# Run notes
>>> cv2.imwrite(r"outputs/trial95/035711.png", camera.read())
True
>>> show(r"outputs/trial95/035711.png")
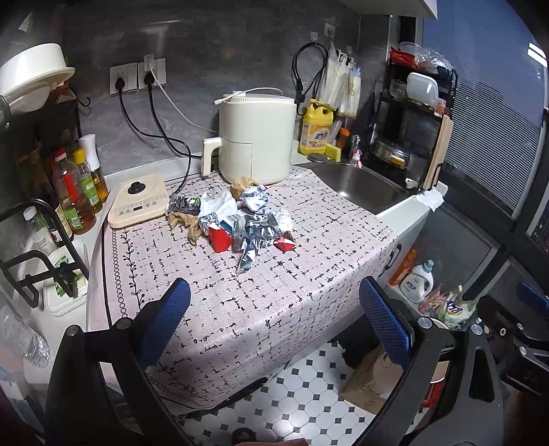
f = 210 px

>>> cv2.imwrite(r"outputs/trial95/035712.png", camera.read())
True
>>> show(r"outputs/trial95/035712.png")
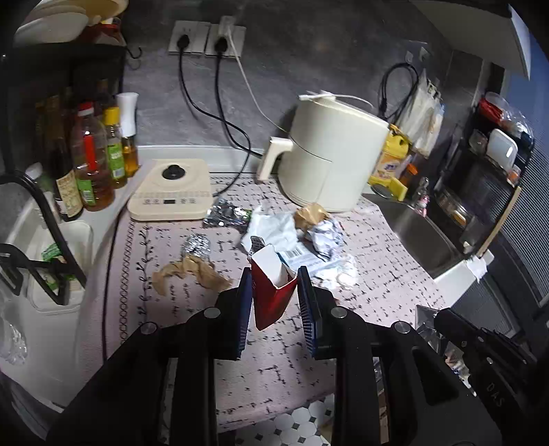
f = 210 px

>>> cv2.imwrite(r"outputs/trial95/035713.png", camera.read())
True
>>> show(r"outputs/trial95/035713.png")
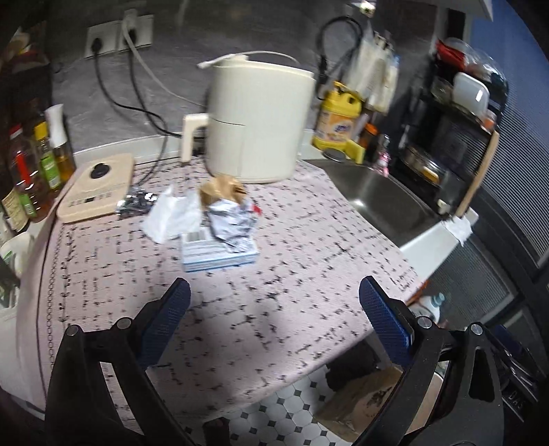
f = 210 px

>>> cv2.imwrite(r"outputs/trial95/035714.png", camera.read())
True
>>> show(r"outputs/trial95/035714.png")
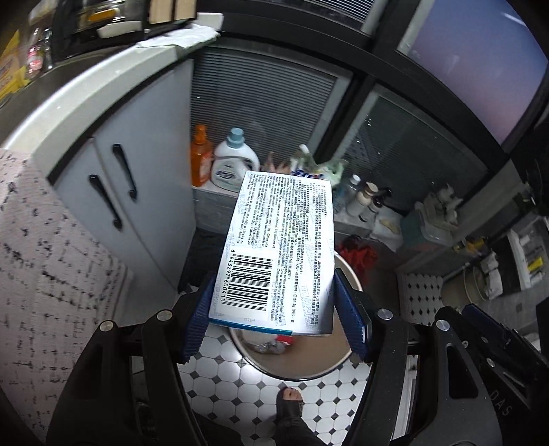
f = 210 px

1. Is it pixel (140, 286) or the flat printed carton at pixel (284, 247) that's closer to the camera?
The flat printed carton at pixel (284, 247)
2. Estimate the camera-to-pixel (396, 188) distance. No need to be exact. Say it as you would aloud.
Eight hundred fifty-three millimetres
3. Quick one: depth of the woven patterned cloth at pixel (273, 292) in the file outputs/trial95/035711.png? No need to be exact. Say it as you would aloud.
Three hundred forty-three millimetres
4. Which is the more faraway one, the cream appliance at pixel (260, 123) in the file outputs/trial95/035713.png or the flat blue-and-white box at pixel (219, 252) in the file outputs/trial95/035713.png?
The cream appliance
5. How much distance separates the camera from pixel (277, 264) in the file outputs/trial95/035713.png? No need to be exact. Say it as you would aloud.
Three hundred fifteen millimetres
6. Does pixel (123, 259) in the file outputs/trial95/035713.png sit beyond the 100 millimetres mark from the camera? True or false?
True
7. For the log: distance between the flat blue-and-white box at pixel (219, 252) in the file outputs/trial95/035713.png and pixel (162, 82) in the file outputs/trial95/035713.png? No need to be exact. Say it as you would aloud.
Four hundred fifty-seven millimetres
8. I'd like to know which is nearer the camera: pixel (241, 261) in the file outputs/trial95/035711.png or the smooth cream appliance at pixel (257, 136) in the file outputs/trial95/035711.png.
Pixel (241, 261) in the file outputs/trial95/035711.png
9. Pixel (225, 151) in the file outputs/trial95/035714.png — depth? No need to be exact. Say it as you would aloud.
Six hundred fifty-nine millimetres
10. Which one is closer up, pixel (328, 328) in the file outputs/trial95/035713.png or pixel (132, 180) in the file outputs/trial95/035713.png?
Pixel (328, 328) in the file outputs/trial95/035713.png
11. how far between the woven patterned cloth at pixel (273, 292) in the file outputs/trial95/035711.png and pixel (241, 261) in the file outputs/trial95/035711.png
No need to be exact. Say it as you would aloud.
Eighty millimetres
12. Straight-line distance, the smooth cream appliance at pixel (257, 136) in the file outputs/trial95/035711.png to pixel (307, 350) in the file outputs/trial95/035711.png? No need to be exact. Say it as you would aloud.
Nine hundred forty-nine millimetres
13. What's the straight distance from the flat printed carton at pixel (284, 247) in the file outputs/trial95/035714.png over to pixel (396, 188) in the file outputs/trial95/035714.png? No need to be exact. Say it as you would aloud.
Nine hundred thirty-five millimetres
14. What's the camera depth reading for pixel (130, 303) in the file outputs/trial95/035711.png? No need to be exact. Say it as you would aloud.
Two hundred eighty millimetres
